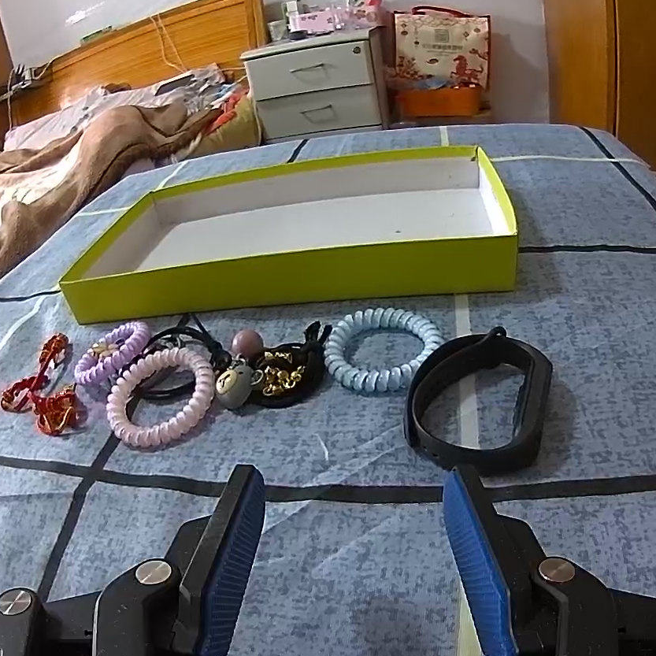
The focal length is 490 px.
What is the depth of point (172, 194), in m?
0.379
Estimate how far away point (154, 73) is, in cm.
164.2
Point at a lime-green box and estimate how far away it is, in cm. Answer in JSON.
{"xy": [408, 220], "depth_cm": 31.3}
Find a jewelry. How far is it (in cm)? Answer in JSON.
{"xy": [382, 380], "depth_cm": 20.0}
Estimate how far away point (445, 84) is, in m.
1.485
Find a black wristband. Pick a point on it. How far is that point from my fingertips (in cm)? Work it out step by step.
Where the fingertips would meet: pixel (353, 491), depth ≈ 12.9 cm
Black wristband: pixel (465, 356), depth ≈ 19.4 cm
Ahead = object depth − fingertip depth = 19.4 − 12.9 = 6.5 cm
Right of the fingertips ≈ 4.6 cm
Down from the fingertips ≈ -3.7 cm
Straight-line distance = √(ahead² + right² + down²) = √(6.5² + 4.6² + (-3.7)²) = 8.8 cm
